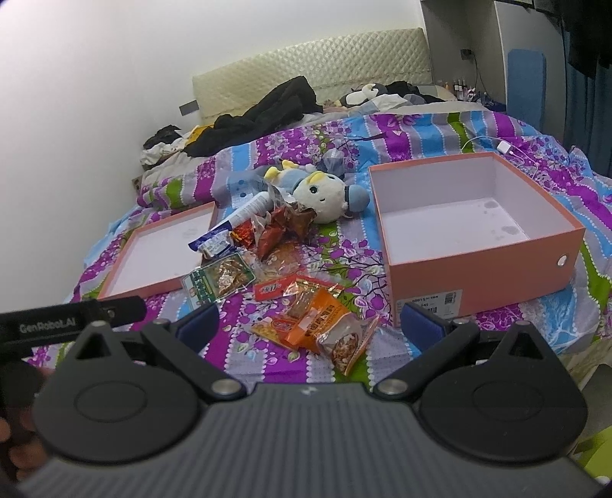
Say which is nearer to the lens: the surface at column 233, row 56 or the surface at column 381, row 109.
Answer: surface at column 381, row 109
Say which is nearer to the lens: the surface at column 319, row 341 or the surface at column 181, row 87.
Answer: surface at column 319, row 341
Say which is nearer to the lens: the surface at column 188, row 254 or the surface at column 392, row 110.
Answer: surface at column 188, row 254
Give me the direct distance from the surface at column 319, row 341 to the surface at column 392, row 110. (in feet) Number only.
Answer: 4.0
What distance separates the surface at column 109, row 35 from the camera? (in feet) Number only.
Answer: 4.4
